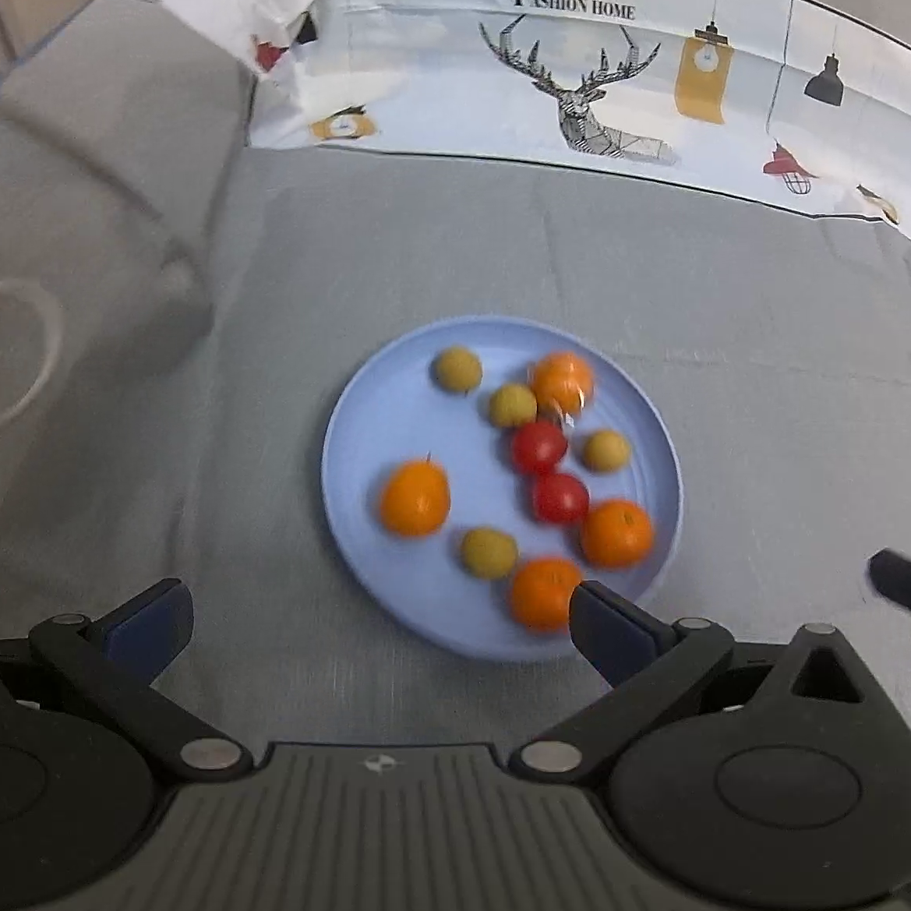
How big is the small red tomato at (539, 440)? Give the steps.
True size ≈ 2.8 cm
Opposite edges: (539, 421), (539, 473)
Size in pixels = 473 - 421 = 52 px
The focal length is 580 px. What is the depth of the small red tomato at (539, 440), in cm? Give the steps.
Depth = focal length * true size / size in pixels = 580 * 2.8 / 52 = 31.2 cm
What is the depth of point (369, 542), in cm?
28.6
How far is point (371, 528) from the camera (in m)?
0.289
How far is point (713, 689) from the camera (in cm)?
7.5
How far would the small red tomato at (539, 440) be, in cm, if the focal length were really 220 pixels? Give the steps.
Depth = focal length * true size / size in pixels = 220 * 2.8 / 52 = 11.8 cm
